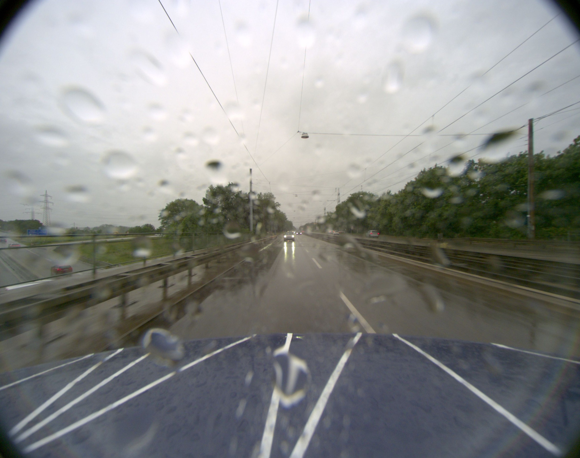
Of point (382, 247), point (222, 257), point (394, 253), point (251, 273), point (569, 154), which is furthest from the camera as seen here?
point (569, 154)

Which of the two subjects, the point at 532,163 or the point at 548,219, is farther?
the point at 532,163

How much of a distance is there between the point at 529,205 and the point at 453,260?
1953cm

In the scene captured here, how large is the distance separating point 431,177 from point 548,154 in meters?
16.9

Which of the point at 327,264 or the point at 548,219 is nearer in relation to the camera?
the point at 327,264

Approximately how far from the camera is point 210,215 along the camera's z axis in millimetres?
35747

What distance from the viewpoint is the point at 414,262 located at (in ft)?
28.0

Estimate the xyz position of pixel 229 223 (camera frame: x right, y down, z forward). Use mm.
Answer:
(-10563, -1330, 34732)

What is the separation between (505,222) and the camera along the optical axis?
22.7 metres

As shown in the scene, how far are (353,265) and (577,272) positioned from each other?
21.4 ft

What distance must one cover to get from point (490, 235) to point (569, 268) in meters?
20.7

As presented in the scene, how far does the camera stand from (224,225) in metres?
33.0

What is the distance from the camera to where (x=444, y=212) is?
28.5 meters

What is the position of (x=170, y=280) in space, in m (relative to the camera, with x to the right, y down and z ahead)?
(-3.02, 1.24, 5.10)

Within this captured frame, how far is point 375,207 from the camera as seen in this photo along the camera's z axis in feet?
205

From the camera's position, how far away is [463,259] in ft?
30.0

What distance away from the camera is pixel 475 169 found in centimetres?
2802

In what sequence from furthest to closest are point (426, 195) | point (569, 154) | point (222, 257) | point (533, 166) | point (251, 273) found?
1. point (426, 195)
2. point (533, 166)
3. point (569, 154)
4. point (222, 257)
5. point (251, 273)

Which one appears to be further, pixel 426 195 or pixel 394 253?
pixel 426 195

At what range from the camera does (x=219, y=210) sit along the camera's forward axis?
3629cm

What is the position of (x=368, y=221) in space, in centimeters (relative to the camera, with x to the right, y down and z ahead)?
(2488, -317, 6564)

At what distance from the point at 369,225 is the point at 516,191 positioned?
3681cm

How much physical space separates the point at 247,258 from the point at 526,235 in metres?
26.8
